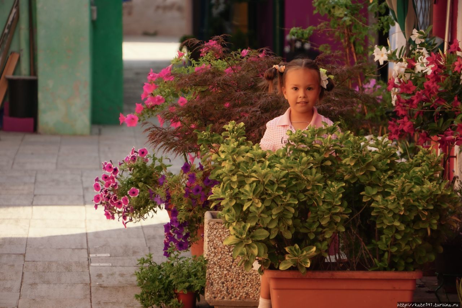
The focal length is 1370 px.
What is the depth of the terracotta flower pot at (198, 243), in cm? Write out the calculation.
Opposite edges: (199, 226), (198, 256)
Real size ≈ 20.1 cm
Size in the image = √((199 − 198)² + (256 − 226)²) = 30 px
Distance = focal length × real size ÷ size in the image = 1370 × 20.1 ÷ 30 = 917.9 cm
